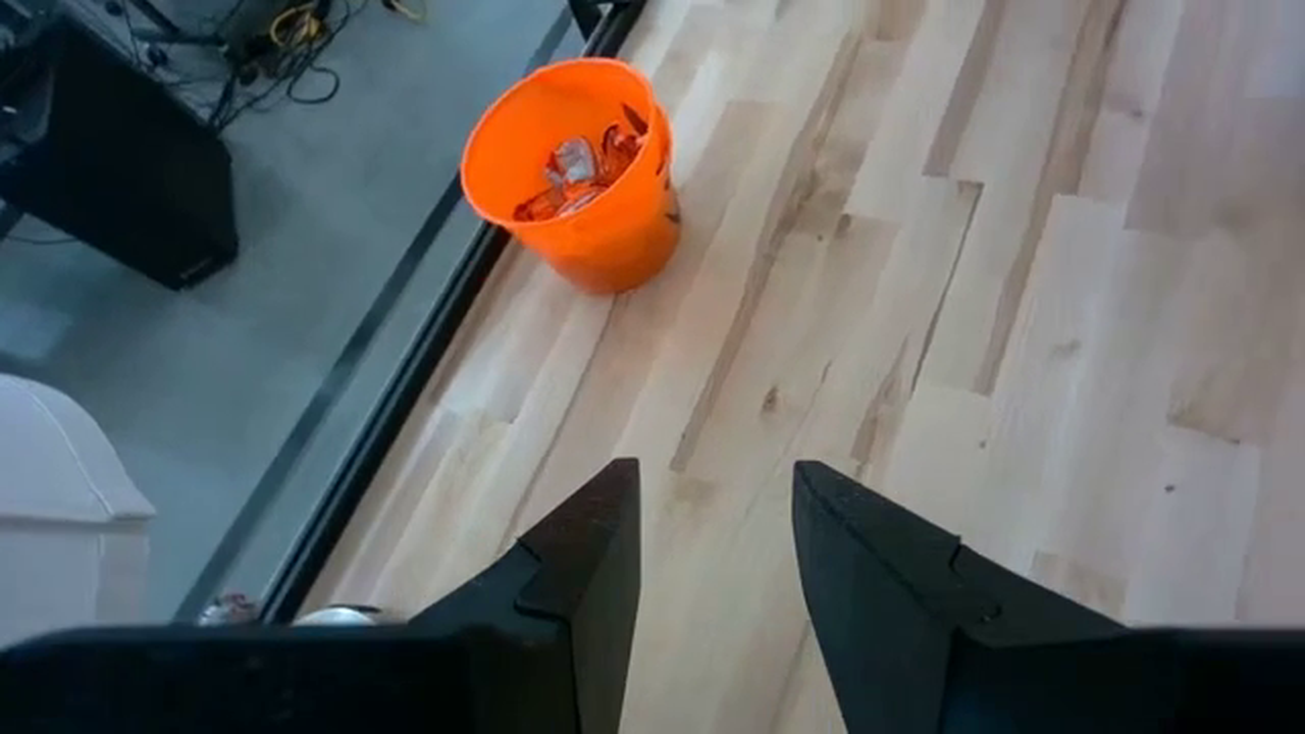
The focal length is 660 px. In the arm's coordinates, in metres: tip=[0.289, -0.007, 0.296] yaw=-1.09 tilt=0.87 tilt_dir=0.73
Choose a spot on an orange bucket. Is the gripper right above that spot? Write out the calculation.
Orange bucket: at (604, 243)
Spot straight below the gripper: (831, 649)
Offset right in the picture ≈ -0.117 m
Offset up in the picture ≈ 0.256 m
Picture right, in the arm's axes = (cos(yaw), sin(yaw)) = (cos(-1.09), sin(-1.09)) = (0.462, -0.887)
Picture up, in the arm's axes = (-sin(yaw), cos(yaw)) = (0.887, 0.462)
Move = offset right × picture right + offset up × picture up = -0.117 × (0.462, -0.887) + 0.256 × (0.887, 0.462) = (0.173, 0.222) m
Target = tip + move = (0.289, -0.007) + (0.173, 0.222) = (0.462, 0.215) m
Distance to move = √(0.173² + 0.222²) = 0.281 m
Lined up (within 0.02 m)? 0.281 ≥ 0.02, so no
